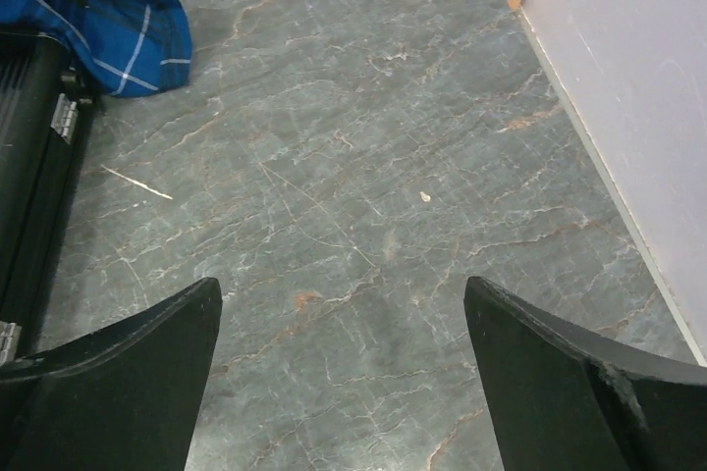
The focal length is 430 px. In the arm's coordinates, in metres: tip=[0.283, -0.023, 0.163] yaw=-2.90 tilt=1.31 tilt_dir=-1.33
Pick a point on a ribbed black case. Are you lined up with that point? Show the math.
Ribbed black case: at (7, 161)
Spot straight below the gripper: (342, 354)
Error right in the image ≈ -0.214 m
Error up in the image ≈ 0.108 m
Image right, in the arm's axes = (cos(yaw), sin(yaw)) = (cos(-2.90), sin(-2.90)) = (-0.971, -0.239)
Image up, in the arm's axes = (-sin(yaw), cos(yaw)) = (0.239, -0.971)
Move = error right * image right + error up * image up = -0.214 * (-0.971, -0.239) + 0.108 * (0.239, -0.971) = (0.234, -0.054) m
Target = tip + move = (0.283, -0.023) + (0.234, -0.054) = (0.517, -0.077) m
Distance to move = sqrt(0.234^2 + (-0.054)^2) = 0.240 m
Lined up (within 0.02 m)? 0.240 >= 0.02, so no
